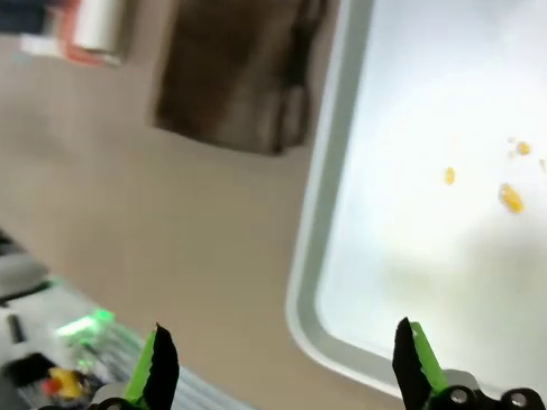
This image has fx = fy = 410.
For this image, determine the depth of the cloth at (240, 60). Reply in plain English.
The camera sees the cloth at (240, 60) at a depth of 0.347 m.
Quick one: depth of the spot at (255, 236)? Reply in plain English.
From where the picture was taken, the spot at (255, 236) is about 0.376 m away.
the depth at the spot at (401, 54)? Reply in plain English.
Relative to the camera, the spot at (401, 54) sits at a depth of 0.285 m.
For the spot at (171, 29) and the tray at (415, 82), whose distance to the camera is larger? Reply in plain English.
Out of the spot at (171, 29) and the tray at (415, 82), the one further from the camera is the spot at (171, 29).
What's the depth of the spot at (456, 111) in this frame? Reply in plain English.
The spot at (456, 111) appears at a camera distance of 0.271 m.
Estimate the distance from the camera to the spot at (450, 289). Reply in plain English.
The depth at the spot at (450, 289) is 0.287 m.
